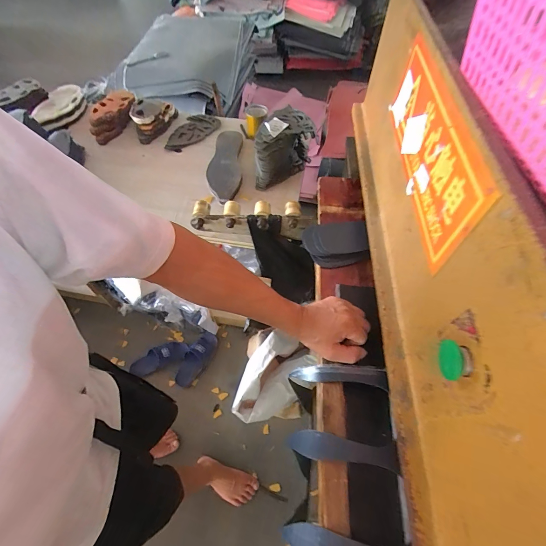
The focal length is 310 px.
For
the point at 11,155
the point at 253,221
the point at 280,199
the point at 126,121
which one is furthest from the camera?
the point at 126,121

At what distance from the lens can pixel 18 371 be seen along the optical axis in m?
0.250

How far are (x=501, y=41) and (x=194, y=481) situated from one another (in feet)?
4.514

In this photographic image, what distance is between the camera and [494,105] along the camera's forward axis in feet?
1.010

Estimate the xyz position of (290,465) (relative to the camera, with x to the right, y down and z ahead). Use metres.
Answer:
(0.065, 0.732, 1.167)

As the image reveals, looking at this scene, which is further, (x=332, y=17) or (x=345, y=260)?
(x=332, y=17)

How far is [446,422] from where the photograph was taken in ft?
1.081

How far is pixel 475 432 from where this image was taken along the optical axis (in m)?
0.283

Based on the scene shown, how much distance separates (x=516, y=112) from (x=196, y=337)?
139.3cm

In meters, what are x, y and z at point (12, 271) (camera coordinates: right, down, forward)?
(-0.208, -0.001, 0.245)

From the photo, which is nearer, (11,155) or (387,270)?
(11,155)

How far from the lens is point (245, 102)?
213.7 cm

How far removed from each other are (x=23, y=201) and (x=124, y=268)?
0.120 m

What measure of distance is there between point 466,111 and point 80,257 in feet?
1.381

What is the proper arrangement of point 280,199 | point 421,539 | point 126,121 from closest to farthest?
point 421,539
point 280,199
point 126,121

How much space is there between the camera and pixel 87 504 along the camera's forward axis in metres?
0.486

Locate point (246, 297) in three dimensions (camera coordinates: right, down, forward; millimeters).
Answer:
(-39, 36, 449)

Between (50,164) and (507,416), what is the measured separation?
1.401 ft

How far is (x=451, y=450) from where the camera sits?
0.317 meters

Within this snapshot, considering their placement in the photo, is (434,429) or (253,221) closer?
(434,429)

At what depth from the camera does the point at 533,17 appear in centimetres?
25.0

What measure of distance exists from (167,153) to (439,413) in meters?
1.078

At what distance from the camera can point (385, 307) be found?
0.481 metres
